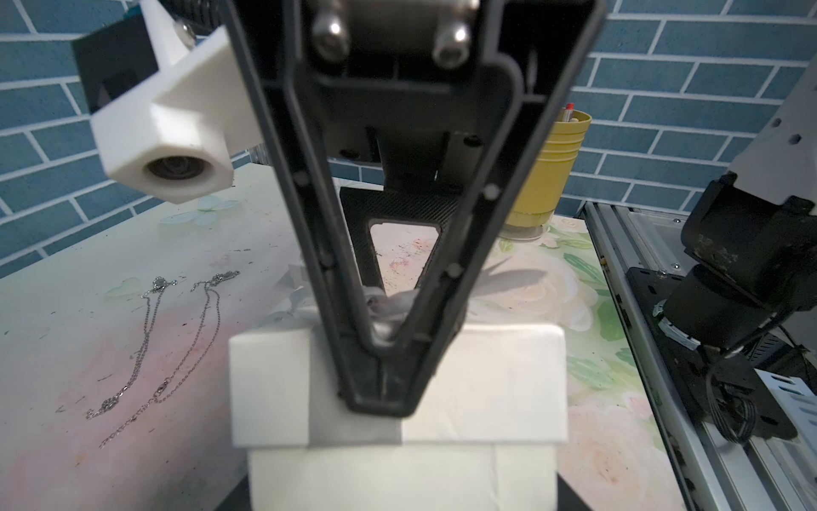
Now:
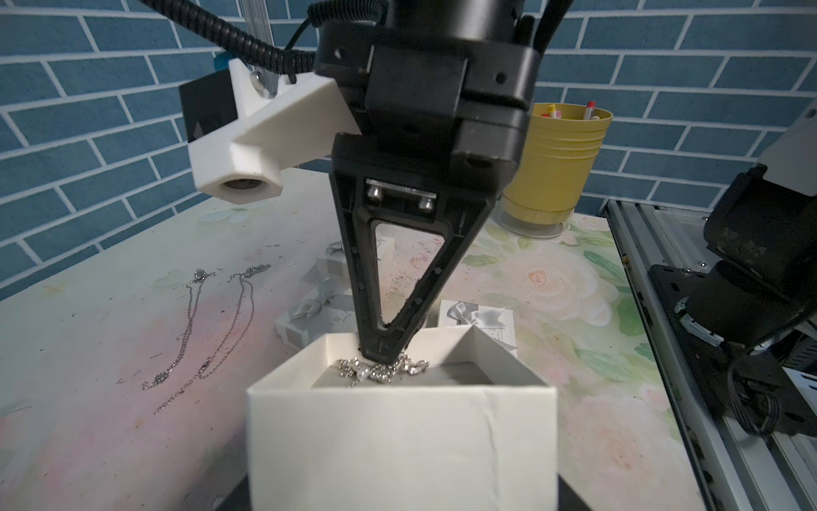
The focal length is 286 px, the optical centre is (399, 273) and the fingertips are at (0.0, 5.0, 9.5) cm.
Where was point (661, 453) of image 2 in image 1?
[645, 465]
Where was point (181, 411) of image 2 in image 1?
[131, 443]
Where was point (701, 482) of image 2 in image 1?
[684, 491]
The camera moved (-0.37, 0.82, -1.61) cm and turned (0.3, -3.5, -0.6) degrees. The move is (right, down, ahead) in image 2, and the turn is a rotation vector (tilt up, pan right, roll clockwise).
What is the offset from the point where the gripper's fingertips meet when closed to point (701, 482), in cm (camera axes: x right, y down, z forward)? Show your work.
In image 1: (684, 491)
Lens distortion: small
Without the rotation = (684, 491) rotated by (-0.3, 3.5, 0.6) degrees = (720, 511)
Parallax in y = 511 - 482 = 29 px
Pixels from centre = 511 - 273 = 238 px
Depth = (focal length × move down - pixels from centre × move ahead) / parallax = (286 × 0.82 - 238 × (-1.61)) / 29 = (234.52 - (-383.18)) / 29 = 617.7 / 29 = 21.3 cm
Right of the camera ≈ 22.6 cm
Down from the camera ≈ 14.5 cm
Offset = (right, down, depth) - fingertips = (22.6, 14.5, 21.3) - (0.0, 5.0, 9.5) = (22.6, 9.5, 11.8) cm
Between the fingers? no
